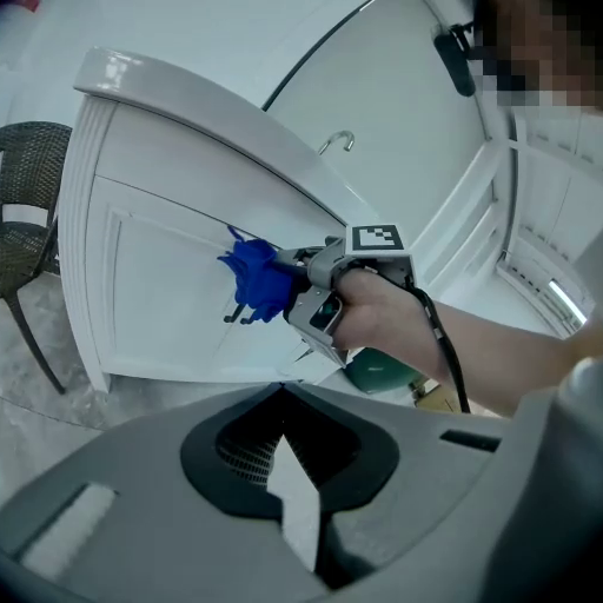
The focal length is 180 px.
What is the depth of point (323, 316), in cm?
17.9
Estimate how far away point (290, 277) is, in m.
0.264
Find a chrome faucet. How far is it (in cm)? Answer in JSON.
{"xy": [350, 141], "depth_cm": 44.1}
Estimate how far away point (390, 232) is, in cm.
17.4
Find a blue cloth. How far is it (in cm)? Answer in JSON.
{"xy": [264, 287], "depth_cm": 26.4}
